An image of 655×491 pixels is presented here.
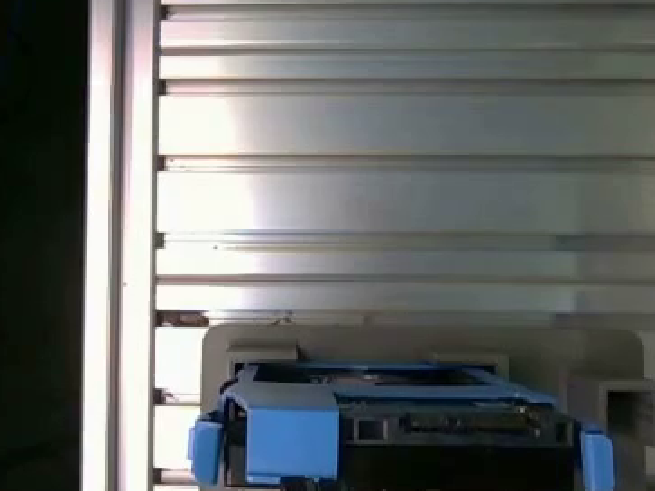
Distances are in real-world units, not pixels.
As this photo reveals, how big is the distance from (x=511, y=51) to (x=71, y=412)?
1012 millimetres

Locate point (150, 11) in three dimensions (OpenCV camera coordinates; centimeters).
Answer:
(-9.2, -12.1, 36.2)

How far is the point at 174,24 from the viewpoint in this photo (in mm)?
364

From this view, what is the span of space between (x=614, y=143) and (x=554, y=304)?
87mm

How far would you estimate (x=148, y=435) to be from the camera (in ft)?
1.17

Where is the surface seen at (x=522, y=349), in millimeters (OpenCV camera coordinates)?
(96, 51, 363)

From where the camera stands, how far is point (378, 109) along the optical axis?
1.208ft

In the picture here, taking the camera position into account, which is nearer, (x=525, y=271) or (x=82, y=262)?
(x=525, y=271)

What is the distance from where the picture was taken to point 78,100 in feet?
3.86

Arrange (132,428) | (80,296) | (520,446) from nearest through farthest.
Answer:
1. (520,446)
2. (132,428)
3. (80,296)

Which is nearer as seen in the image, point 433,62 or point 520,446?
point 520,446

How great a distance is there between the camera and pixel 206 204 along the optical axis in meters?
0.36

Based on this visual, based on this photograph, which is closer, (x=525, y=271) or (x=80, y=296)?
(x=525, y=271)

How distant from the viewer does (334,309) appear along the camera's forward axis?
1.194 feet

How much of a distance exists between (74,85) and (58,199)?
0.642 ft

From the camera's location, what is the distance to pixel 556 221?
370 mm

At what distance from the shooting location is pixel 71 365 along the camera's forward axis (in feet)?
3.80

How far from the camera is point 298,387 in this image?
0.766 ft

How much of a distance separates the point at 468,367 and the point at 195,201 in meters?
0.15

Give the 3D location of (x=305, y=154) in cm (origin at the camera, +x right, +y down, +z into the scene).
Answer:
(-1.2, -4.7, 36.5)

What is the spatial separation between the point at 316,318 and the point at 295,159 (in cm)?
8.2

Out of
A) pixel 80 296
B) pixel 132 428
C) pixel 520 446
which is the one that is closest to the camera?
pixel 520 446

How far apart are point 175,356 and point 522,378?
6.81 inches
